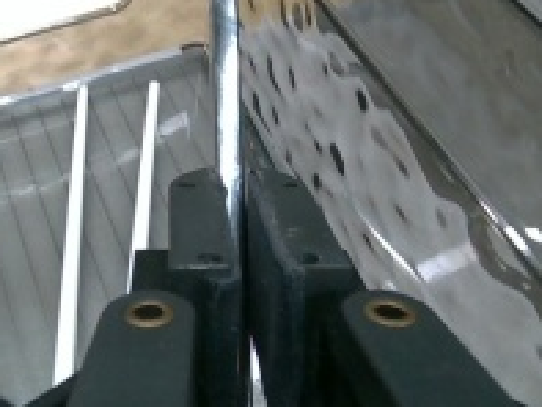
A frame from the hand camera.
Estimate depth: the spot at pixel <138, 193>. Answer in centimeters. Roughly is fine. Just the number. 21
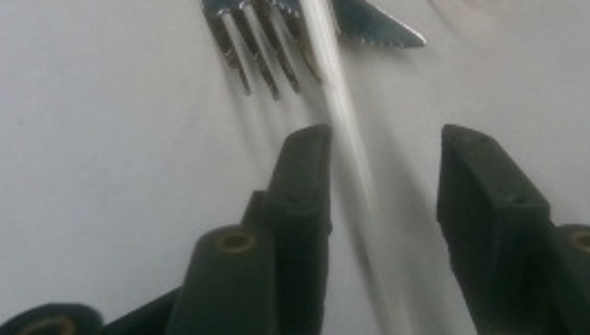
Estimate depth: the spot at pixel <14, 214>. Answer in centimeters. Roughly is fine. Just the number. 13
